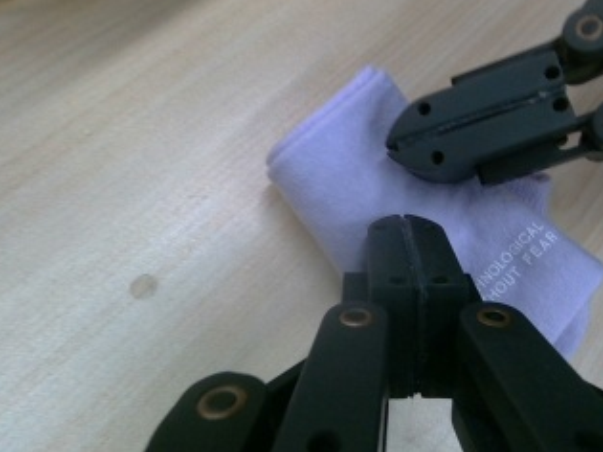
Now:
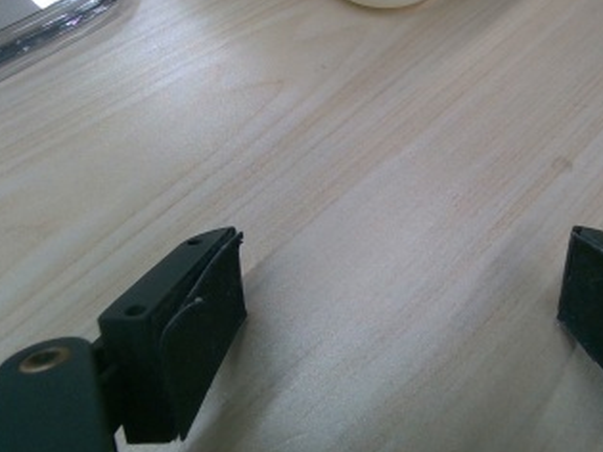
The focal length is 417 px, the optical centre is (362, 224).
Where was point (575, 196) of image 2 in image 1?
[146, 330]
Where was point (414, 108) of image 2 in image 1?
out of view
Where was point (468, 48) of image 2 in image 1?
[70, 91]
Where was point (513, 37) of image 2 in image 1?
[146, 80]
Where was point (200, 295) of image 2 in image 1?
on the gripper
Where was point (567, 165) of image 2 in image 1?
[151, 287]
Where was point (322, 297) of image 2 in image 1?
out of view
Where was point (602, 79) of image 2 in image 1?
[240, 160]
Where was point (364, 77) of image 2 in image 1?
out of view
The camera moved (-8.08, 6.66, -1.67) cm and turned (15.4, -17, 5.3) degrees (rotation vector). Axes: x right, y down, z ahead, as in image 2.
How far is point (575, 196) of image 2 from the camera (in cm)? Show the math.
Same point in image 1: (146, 330)
Lens distortion: small
Corrected for the turn = (146, 330) rotated by (-15.4, 17, -5.3) degrees = (287, 458)
Disparity in x = 287 − 575 = -288 px
Pixels from centre = 287 − 362 = -75 px
Depth = (focal length × move right − pixels from centre × move ahead) / disparity = (417 × (-8.08) − (-75) × (-1.67)) / (-288) = (-3369.36 − 125.25) / (-288) = -3494.61 / (-288) = 12.1 cm
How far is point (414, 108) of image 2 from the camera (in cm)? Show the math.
Same point in image 1: out of view, so can't triangulate
Depth ≈ 13.6 cm
